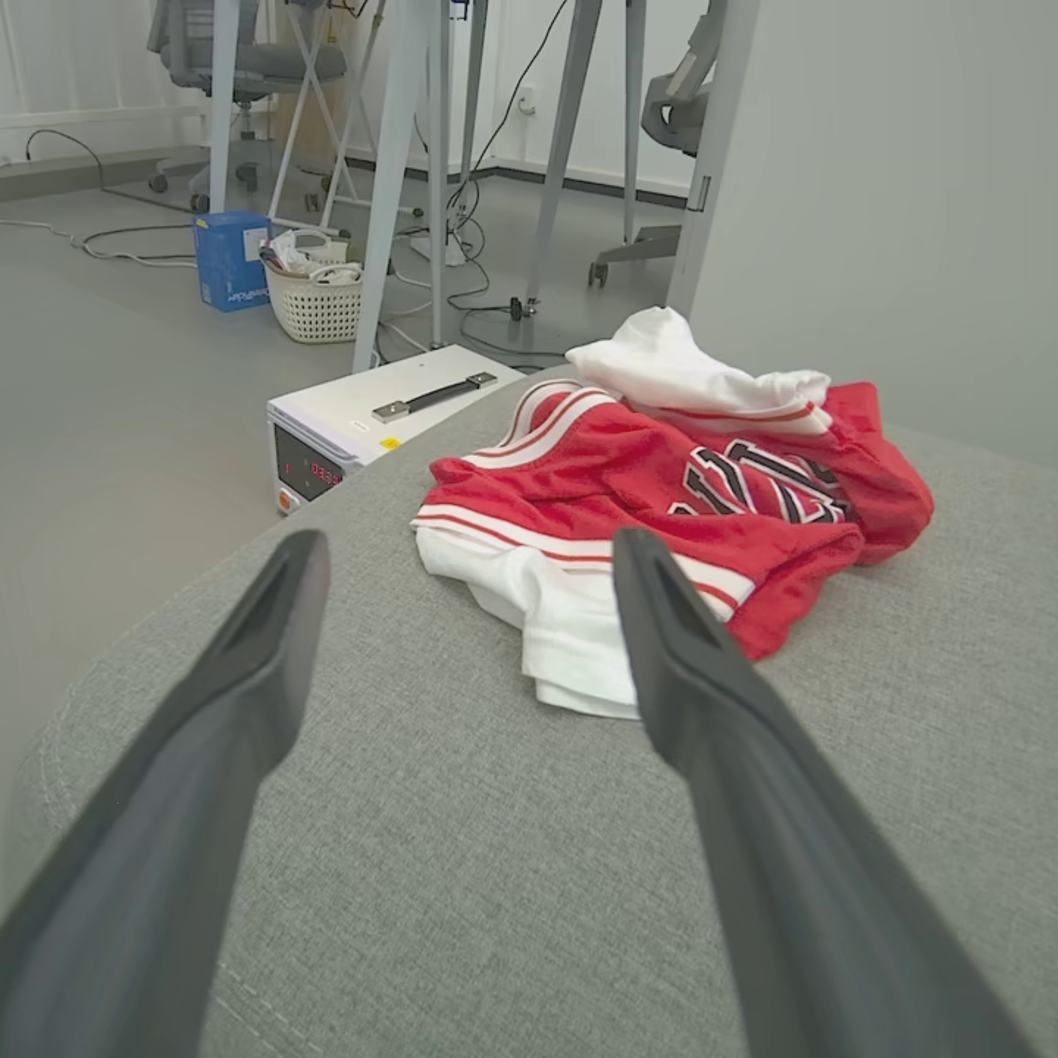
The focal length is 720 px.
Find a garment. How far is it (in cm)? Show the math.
Position in the image: (751, 468)
Endpoints: (572, 381), (782, 644)
Span in pixels = sqrt((782 - 572)^2 + (644 - 381)^2) = 337 px
Physical span ≈ 15.4 cm
Distance = focal length * physical span / span in pixels = 720 * 15.4 / 337 = 32.9 cm
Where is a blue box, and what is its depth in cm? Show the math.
Position in the image: (228, 232)
Endpoints: (231, 212), (232, 310)
Span in pixels = sqrt((232 - 231)^2 + (310 - 212)^2) = 98 px
Physical span ≈ 21.6 cm
Distance = focal length * physical span / span in pixels = 720 * 21.6 / 98 = 158.7 cm
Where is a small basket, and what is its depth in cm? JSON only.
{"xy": [319, 306], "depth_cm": 146.9}
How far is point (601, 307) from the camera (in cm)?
181.3
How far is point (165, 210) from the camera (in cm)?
259.6
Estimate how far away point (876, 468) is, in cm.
29.7
